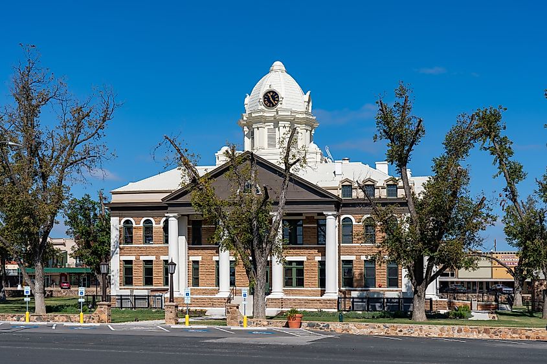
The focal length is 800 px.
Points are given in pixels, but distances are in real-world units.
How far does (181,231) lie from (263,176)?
23.7ft

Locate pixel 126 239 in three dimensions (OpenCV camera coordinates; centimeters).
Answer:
(-1050, 411, 5744)

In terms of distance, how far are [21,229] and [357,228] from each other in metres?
22.5

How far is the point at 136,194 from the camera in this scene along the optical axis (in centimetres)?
5738

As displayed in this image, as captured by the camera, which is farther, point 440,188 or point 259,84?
point 259,84

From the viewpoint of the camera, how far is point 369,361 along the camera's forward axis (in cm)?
2314

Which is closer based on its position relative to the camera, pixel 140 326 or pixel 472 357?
pixel 472 357

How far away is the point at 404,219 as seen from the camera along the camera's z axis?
47.1 m

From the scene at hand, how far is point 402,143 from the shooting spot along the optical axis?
134 feet

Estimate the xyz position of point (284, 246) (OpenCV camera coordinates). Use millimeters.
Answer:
(723, 4209, 52812)

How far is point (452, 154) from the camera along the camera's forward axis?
134 feet

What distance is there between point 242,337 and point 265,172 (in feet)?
76.1

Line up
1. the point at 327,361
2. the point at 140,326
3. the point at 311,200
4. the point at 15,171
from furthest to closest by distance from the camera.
the point at 311,200
the point at 15,171
the point at 140,326
the point at 327,361

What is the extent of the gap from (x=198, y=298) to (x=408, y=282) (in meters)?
14.1

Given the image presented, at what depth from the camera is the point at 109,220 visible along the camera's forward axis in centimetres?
6931

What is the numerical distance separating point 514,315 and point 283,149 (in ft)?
58.8

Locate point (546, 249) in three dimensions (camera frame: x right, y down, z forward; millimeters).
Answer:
(15583, 3877, 45875)

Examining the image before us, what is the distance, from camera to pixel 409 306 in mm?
51781

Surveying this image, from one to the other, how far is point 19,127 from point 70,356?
2355 cm

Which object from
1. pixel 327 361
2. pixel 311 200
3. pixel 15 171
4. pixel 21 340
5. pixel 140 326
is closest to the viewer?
pixel 327 361

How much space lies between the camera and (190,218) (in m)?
56.5

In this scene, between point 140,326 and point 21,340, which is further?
point 140,326

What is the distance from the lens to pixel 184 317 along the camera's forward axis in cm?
4547
